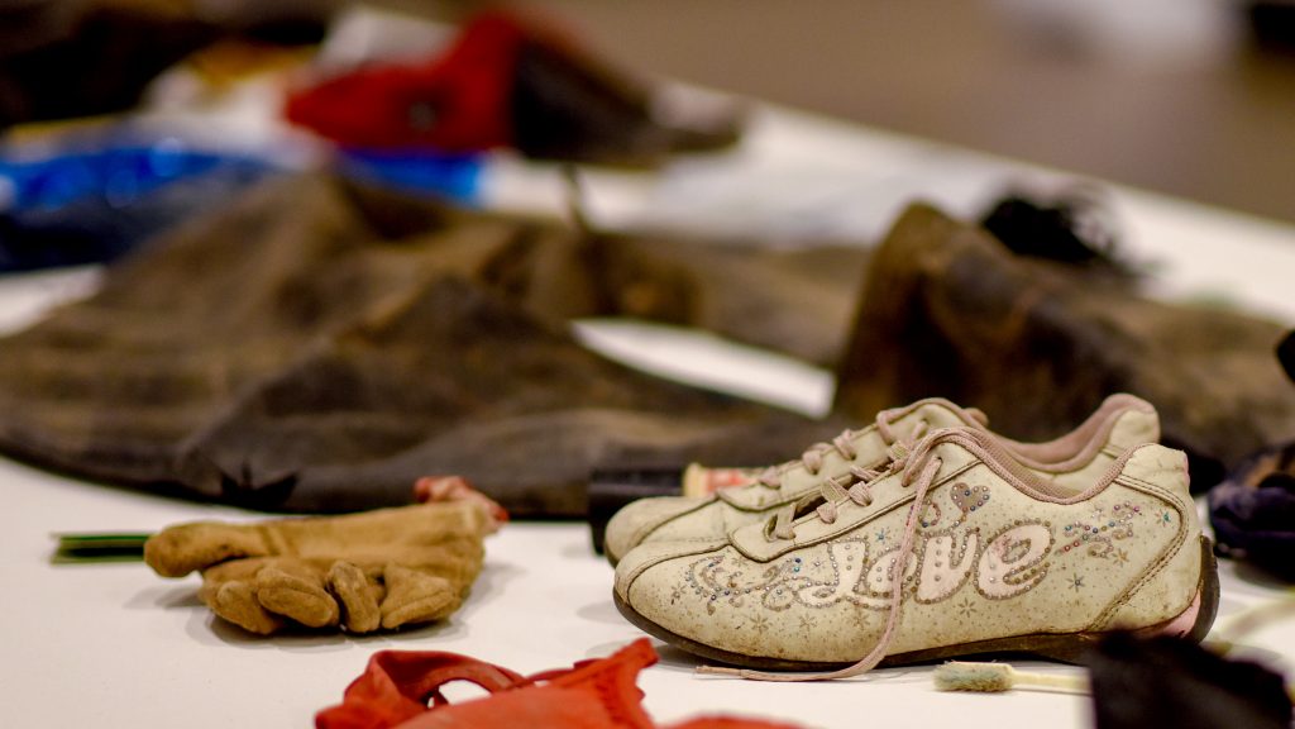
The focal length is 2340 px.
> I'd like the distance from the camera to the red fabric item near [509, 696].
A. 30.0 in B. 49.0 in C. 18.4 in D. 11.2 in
A
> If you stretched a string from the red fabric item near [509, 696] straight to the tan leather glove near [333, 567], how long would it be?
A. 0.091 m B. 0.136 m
B
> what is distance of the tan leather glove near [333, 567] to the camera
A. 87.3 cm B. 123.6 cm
A
